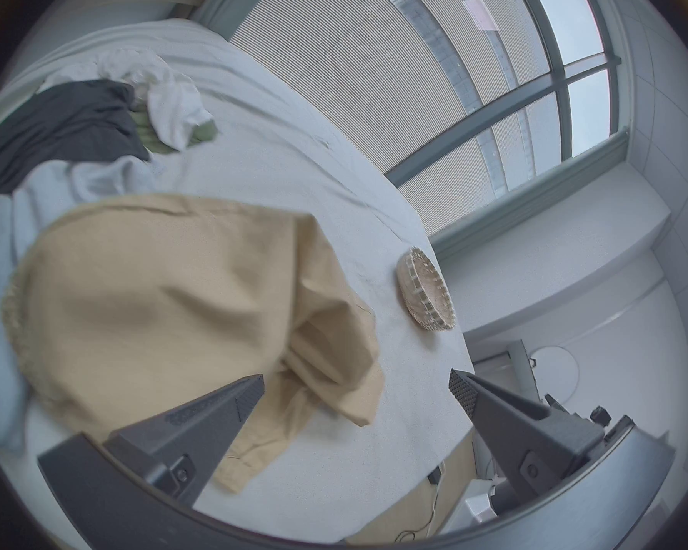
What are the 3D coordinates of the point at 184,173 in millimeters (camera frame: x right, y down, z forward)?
(-225, -142, 216)

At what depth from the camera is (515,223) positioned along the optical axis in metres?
1.482

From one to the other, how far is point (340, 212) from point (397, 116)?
3.507 ft

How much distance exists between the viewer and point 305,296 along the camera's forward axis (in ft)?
0.471

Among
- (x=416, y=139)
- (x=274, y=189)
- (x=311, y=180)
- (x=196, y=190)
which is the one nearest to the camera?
(x=196, y=190)

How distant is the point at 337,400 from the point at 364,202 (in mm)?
604

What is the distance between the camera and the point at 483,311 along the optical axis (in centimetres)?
152.9

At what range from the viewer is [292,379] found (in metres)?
0.208

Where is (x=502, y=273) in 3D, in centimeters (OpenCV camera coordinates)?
(143.9, -1.7, 150.0)

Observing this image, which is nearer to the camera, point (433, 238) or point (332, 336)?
point (332, 336)

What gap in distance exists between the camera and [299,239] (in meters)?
0.147

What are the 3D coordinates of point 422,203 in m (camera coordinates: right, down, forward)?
(0.633, -0.583, 1.494)

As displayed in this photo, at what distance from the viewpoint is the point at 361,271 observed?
440 mm

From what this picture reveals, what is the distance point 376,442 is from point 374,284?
0.318 meters

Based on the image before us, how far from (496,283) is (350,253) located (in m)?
1.743

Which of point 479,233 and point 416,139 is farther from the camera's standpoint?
point 479,233

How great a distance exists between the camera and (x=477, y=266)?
1677 millimetres

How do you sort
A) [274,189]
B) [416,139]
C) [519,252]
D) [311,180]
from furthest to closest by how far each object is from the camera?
[519,252], [416,139], [311,180], [274,189]

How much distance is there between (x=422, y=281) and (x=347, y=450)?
589 mm

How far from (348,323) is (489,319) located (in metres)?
1.875

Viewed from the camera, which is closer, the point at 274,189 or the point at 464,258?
the point at 274,189

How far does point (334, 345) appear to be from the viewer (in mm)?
161

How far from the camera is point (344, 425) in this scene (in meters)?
0.234
